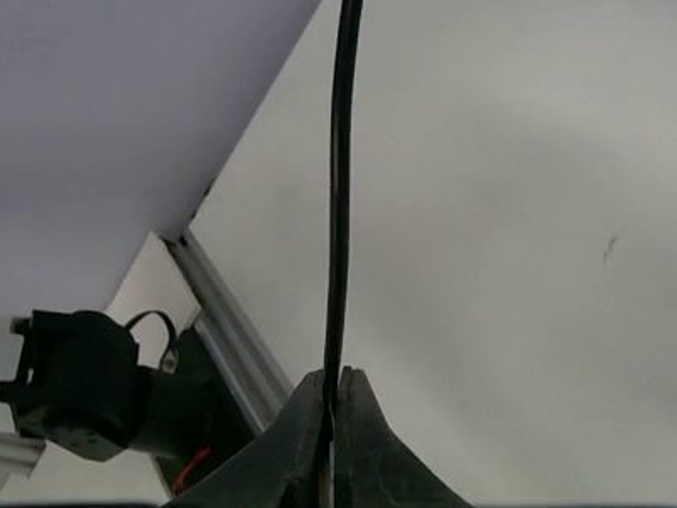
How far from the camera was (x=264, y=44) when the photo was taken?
708mm

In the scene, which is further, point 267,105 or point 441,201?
point 267,105

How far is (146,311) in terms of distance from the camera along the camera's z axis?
67.1 cm

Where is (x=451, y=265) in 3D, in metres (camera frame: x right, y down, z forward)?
(0.066, 0.007, 0.385)

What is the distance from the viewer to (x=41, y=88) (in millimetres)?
638

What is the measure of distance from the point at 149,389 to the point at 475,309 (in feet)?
0.796

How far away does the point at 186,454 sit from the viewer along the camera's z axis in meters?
0.490

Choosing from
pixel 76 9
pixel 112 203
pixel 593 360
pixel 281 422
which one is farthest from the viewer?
pixel 112 203

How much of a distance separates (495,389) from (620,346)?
2.63 inches

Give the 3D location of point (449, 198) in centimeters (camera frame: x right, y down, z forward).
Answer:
(6.8, -3.3, 40.8)

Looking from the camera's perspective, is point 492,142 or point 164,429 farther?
point 164,429

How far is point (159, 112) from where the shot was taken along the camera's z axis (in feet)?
2.268

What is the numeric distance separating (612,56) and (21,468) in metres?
0.739

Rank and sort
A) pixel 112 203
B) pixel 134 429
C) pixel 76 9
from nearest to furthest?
pixel 134 429 → pixel 76 9 → pixel 112 203

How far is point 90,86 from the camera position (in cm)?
65.5

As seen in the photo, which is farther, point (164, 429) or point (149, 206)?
point (149, 206)

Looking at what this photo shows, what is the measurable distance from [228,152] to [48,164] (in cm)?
18.2

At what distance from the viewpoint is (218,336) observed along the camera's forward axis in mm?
555

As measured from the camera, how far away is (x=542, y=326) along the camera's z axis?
32.1cm

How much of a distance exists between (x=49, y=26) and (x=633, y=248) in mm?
546

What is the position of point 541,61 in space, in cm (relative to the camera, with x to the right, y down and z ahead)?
(11.8, -11.2, 39.3)

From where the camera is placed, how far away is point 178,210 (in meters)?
0.743

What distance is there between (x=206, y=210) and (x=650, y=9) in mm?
444
